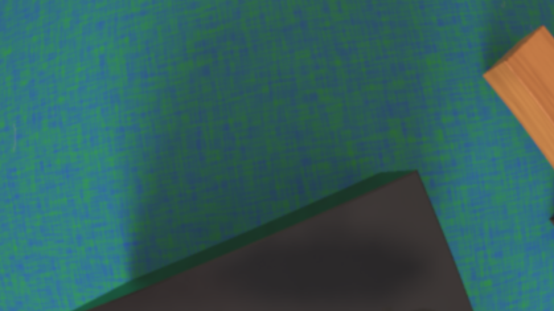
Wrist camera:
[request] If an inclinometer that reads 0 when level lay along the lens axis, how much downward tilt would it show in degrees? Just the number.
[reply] 83
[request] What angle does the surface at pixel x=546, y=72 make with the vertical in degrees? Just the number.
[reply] 90
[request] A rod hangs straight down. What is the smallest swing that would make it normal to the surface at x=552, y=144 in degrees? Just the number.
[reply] 90
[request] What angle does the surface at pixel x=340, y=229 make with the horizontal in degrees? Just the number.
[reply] 0
